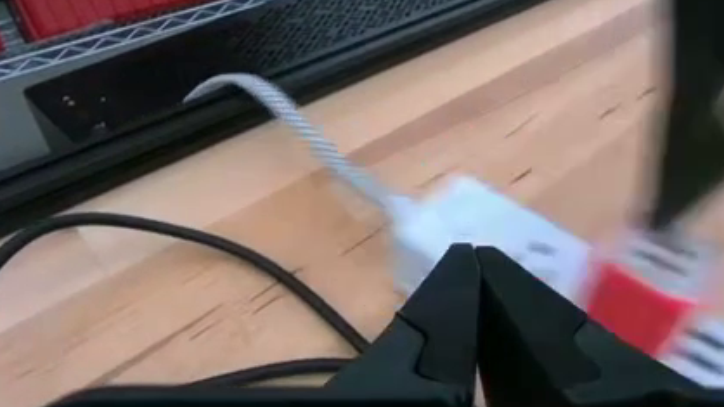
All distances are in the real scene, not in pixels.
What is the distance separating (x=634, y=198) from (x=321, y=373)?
0.184 meters

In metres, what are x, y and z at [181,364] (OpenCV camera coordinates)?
(-0.068, 0.061, 0.225)

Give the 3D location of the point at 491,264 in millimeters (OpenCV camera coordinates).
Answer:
(22, 10, 95)

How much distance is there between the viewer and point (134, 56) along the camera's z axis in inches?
26.50

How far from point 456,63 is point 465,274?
313 millimetres

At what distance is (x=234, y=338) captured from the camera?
23.3cm

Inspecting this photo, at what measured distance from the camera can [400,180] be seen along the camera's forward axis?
29.6cm

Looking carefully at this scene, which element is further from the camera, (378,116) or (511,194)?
(378,116)

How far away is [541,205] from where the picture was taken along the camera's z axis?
28.1 cm

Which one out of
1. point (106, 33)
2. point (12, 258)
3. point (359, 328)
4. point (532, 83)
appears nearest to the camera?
point (359, 328)

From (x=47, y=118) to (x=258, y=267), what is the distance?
0.438m

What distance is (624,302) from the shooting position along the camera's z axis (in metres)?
0.164

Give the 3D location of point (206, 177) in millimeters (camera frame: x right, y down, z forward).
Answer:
(-79, -14, 301)

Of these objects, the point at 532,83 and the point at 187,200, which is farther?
the point at 532,83

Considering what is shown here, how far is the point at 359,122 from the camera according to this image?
332 mm

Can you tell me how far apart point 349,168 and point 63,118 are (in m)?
0.415

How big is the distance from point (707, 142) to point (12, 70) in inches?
44.53

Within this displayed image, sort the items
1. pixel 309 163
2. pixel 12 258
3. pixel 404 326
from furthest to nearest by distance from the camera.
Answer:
pixel 309 163 → pixel 12 258 → pixel 404 326

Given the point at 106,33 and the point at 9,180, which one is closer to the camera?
the point at 9,180

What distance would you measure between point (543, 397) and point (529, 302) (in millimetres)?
17

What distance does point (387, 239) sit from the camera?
0.877 ft

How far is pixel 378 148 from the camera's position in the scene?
31.6 centimetres

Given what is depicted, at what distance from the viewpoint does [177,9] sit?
1.148 meters
